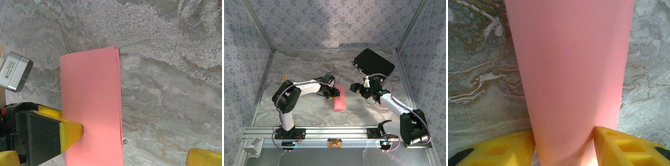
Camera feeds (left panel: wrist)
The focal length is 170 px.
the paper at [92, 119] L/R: left
